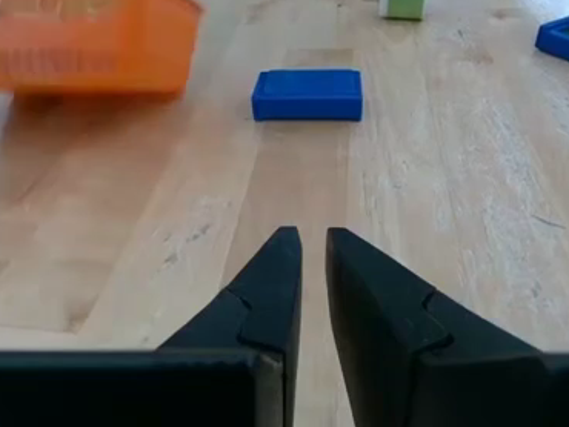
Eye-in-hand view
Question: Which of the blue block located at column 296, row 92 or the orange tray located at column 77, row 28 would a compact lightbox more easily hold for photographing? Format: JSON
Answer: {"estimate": "the blue block"}

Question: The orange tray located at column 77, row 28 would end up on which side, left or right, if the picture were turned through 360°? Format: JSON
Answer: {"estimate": "left"}

